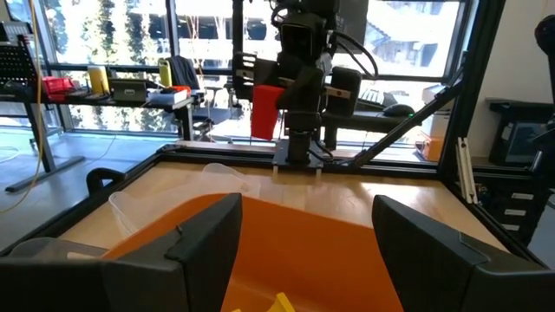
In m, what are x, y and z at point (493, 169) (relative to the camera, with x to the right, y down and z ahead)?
(0.558, 0.030, 0.724)

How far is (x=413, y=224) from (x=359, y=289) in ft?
0.889

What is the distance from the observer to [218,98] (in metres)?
3.416

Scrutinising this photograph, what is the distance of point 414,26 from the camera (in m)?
3.133

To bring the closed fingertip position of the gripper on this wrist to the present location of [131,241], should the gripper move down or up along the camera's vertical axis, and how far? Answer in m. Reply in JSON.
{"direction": "down", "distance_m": 0.059}

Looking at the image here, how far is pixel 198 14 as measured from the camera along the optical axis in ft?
10.350

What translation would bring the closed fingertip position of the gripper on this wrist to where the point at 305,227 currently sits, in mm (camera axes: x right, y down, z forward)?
(19, 59, 208)

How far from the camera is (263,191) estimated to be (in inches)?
24.83

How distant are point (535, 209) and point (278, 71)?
29.10 inches

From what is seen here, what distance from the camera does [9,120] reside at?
338.6 centimetres

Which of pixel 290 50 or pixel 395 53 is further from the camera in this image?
pixel 395 53

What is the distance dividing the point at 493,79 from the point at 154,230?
3.707 metres

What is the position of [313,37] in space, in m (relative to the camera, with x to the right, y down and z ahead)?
(0.049, -0.175, 0.405)

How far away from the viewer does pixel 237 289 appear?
0.353m

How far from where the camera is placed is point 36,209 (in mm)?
2074

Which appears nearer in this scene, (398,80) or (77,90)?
(77,90)

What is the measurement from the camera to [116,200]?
16.80 inches

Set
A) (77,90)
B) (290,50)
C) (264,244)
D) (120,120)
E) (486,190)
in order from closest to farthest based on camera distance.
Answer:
(264,244) → (290,50) → (486,190) → (77,90) → (120,120)

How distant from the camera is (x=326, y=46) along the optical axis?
0.426 metres

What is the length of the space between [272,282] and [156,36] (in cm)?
359.2

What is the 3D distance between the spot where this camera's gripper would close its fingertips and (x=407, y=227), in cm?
4.0

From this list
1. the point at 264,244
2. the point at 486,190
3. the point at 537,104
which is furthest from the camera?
the point at 537,104

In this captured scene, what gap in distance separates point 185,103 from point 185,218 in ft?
6.739

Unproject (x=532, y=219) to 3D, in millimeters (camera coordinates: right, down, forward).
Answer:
(636, 155, 698)

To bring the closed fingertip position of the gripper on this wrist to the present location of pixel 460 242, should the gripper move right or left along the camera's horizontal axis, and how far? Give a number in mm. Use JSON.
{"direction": "right", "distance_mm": 34}

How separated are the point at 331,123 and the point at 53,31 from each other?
3.942 meters

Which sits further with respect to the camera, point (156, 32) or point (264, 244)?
point (156, 32)
